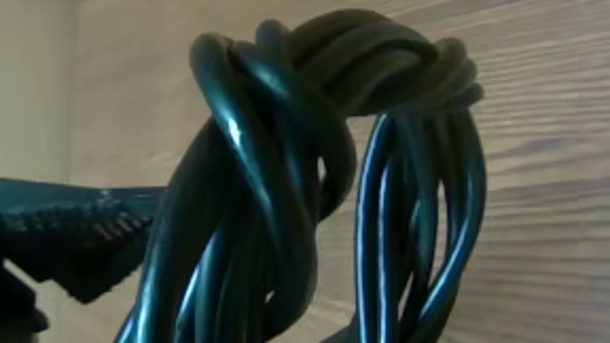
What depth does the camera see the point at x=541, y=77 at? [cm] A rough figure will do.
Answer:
The camera is 42 cm from the point at x=541, y=77.
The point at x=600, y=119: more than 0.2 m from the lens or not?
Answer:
Yes.
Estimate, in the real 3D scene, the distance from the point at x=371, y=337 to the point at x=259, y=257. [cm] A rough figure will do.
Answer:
My estimate is 7 cm.
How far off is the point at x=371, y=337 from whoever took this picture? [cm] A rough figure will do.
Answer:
I'd say 16 cm.
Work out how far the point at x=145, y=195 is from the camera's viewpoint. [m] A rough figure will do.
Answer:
Maybe 0.24 m.
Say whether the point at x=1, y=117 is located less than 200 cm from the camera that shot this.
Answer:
Yes.
